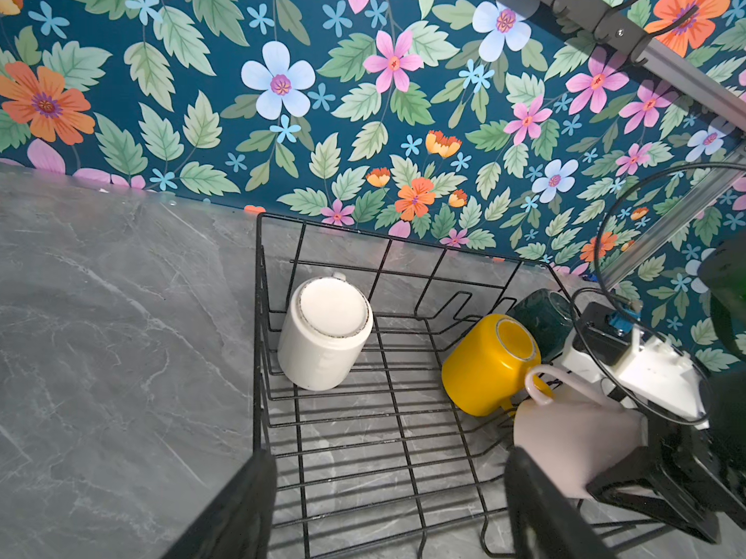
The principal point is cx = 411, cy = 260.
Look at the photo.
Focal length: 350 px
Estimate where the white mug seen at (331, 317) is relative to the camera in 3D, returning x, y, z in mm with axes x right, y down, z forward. (-63, 46, 335)
